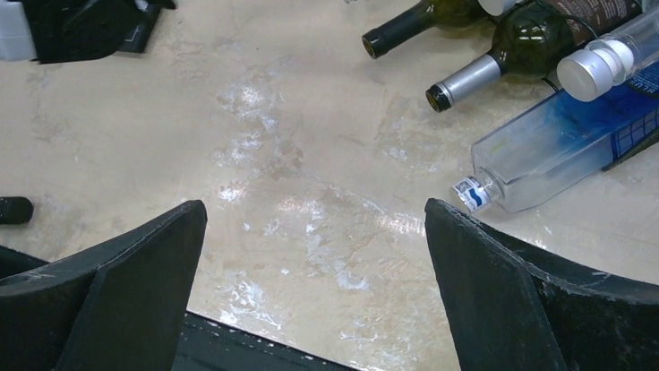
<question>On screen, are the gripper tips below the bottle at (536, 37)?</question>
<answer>yes</answer>
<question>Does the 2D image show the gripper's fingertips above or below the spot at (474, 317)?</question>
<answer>above</answer>
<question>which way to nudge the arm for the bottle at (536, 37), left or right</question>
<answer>right</answer>
